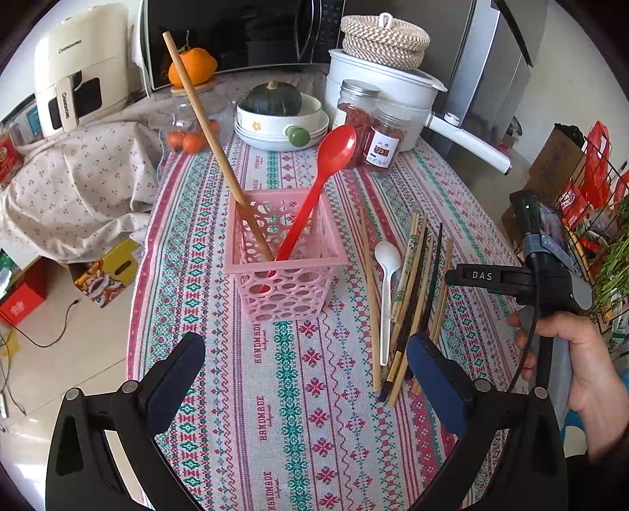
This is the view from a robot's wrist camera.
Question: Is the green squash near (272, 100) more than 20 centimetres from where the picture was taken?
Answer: yes

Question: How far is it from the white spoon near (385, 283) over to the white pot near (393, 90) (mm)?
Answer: 318 millimetres

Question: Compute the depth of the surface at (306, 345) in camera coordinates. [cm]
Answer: 21.6 centimetres

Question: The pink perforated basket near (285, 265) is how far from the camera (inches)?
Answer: 5.7 inches

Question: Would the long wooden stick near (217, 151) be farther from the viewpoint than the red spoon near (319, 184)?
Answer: no

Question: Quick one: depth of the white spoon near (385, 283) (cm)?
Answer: 26.0 centimetres

